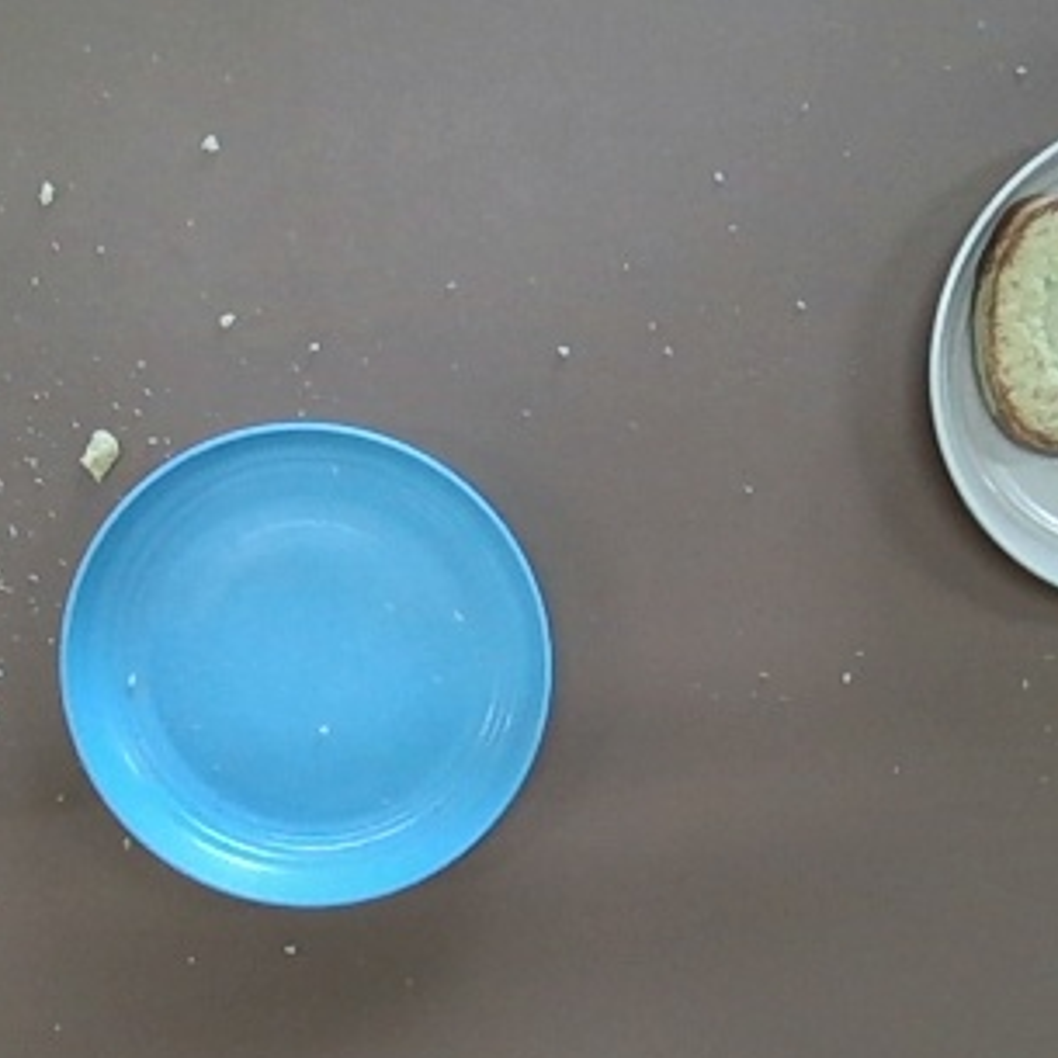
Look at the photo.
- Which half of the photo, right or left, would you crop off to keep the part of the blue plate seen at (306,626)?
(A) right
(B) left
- A
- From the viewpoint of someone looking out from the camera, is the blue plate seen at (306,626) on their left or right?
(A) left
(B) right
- A
